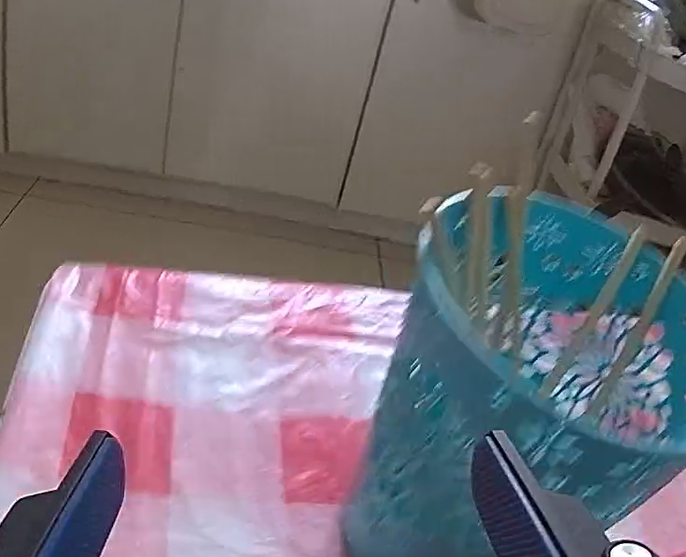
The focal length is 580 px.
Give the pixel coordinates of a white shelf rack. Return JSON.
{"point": [664, 132]}
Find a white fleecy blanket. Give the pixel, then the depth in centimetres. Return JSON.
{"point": null, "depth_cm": null}
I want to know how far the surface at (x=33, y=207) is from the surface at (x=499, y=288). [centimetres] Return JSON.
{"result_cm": 112.7}
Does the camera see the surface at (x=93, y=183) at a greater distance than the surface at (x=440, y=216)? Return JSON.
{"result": true}
